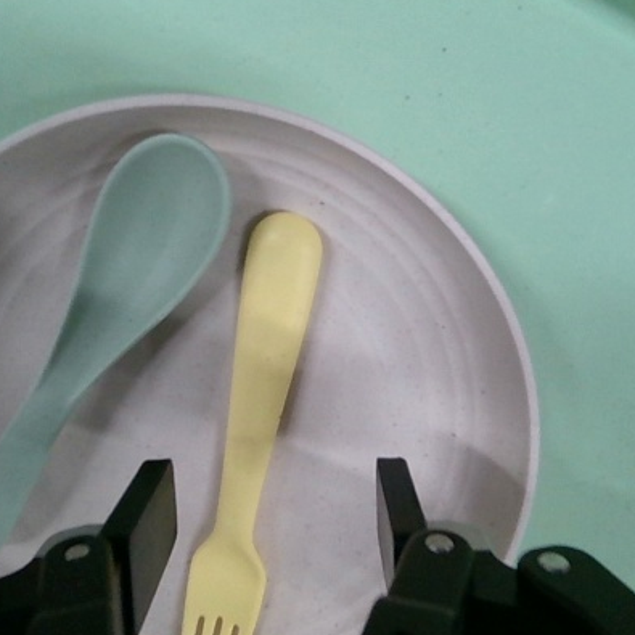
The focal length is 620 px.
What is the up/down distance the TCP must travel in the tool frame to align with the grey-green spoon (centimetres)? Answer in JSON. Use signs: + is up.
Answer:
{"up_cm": 7.0}
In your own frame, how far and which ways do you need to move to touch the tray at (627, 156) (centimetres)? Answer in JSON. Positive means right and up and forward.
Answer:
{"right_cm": 10.5, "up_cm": 8.9, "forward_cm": 3.1}
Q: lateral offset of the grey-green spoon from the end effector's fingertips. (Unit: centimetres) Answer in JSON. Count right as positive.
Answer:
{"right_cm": -3.4}
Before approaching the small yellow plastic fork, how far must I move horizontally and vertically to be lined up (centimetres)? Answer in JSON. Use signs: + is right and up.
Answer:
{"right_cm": 0.2, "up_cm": 6.2}
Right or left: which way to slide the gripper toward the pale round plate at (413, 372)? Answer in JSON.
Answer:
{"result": "right"}
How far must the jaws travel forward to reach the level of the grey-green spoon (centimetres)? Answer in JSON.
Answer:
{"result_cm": 2.5}
